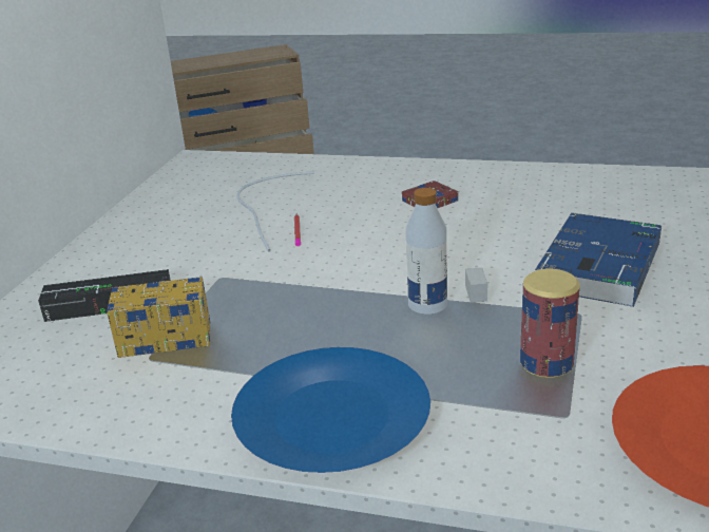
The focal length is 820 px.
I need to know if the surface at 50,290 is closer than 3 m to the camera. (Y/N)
Y.
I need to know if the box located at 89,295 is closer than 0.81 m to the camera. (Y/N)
N.
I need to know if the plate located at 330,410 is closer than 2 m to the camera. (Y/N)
Y.
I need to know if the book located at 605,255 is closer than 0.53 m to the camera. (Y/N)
N.
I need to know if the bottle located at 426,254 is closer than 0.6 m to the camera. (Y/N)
N.
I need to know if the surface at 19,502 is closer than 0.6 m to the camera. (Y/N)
N.
